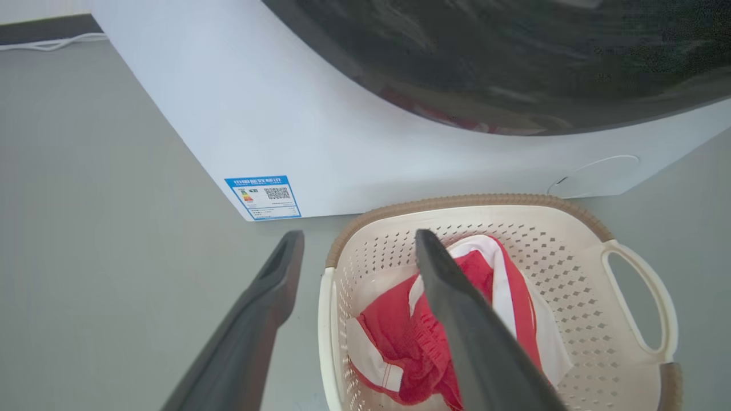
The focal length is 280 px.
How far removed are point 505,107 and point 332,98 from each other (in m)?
0.136

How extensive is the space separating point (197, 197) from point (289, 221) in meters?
0.178

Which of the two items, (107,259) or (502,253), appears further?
(107,259)

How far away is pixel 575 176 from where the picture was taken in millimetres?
375

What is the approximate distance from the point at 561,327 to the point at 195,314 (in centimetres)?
47.1

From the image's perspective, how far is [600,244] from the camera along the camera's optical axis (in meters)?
0.282

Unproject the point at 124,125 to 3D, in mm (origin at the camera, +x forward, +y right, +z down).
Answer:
(581, -514, -151)

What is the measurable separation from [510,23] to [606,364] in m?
0.334

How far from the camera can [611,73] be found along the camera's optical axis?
19.0 centimetres

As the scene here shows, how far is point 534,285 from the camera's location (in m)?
0.353

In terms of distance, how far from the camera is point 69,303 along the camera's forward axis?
392 mm

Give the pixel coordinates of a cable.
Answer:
[53, 43]

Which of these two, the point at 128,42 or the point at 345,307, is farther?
the point at 345,307

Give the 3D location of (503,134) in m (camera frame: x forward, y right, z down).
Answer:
(0.236, 0.119, -0.052)

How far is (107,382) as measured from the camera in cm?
33.4

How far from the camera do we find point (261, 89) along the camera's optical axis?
8.77 inches

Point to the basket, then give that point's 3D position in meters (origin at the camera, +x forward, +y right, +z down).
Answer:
(548, 251), at (0.331, 0.221, 0.067)

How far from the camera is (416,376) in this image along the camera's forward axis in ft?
0.957
